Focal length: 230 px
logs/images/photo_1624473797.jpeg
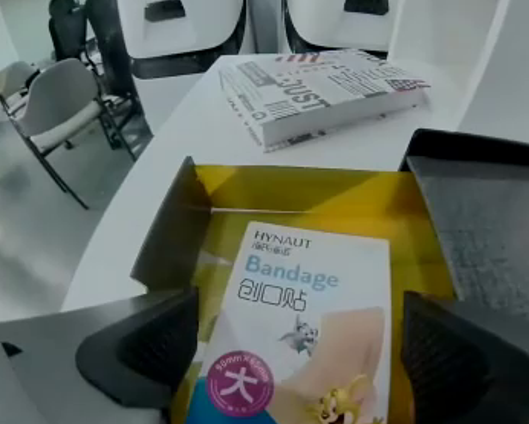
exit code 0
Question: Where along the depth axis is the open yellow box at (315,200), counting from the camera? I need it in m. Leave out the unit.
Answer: 0.148

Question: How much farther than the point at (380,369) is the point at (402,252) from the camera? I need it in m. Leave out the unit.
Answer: 0.037

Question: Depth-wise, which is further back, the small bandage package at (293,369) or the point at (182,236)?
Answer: point at (182,236)

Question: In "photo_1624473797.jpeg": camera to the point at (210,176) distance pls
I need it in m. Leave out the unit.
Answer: 0.146

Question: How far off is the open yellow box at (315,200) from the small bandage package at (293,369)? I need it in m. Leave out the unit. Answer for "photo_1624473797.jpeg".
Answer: 0.098

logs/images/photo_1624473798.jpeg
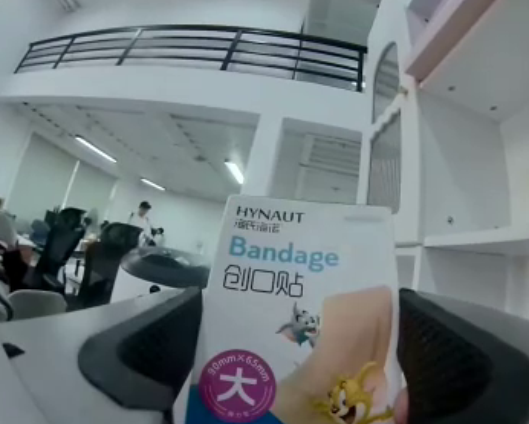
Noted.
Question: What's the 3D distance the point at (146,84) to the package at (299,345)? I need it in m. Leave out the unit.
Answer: 2.825

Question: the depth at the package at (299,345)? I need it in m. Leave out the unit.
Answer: 0.083

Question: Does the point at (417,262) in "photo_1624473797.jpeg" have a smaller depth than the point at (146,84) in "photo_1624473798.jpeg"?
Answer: yep

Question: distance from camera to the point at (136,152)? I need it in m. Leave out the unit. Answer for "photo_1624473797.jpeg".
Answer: 1.485

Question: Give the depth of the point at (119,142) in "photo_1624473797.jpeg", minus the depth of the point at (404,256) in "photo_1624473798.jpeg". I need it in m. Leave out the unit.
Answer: 1.158

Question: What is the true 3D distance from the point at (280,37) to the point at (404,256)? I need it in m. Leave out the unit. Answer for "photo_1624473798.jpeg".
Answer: 3.029

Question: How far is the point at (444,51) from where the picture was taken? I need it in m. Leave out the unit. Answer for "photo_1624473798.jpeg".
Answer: 0.265

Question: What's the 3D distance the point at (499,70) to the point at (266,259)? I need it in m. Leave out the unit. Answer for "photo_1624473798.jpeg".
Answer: 0.522

